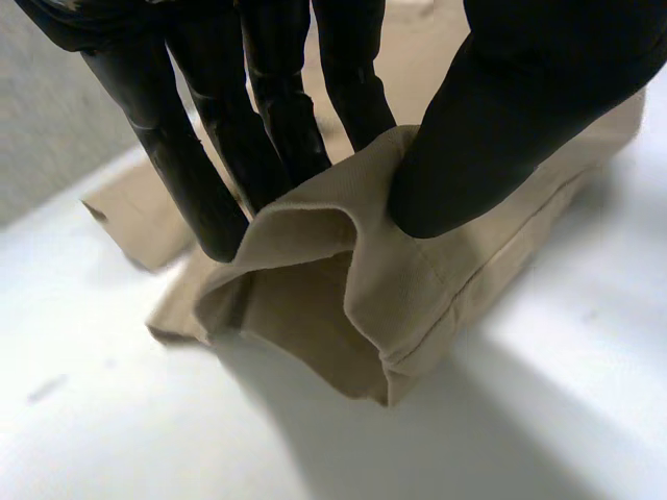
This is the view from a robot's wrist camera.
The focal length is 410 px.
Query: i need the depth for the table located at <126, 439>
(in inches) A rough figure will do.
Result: That's 8in.
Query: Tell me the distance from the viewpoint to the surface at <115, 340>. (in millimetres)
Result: Estimated at 274mm.
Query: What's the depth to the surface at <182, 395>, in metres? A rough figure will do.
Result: Depth: 0.22m.
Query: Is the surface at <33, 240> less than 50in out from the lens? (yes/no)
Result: yes
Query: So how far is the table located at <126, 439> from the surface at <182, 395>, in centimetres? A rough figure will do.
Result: Looks like 3cm.
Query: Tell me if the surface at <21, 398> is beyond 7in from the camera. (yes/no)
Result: yes
